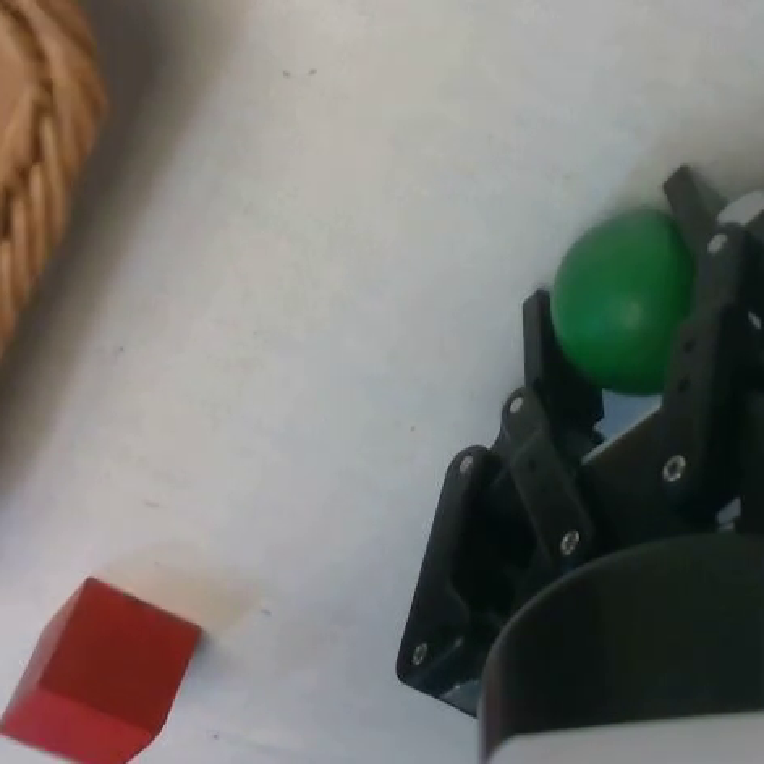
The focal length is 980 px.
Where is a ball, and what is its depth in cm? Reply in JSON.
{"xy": [625, 301], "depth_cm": 23.4}
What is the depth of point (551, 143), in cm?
24.1
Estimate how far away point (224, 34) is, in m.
0.229
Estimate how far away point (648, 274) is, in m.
0.233
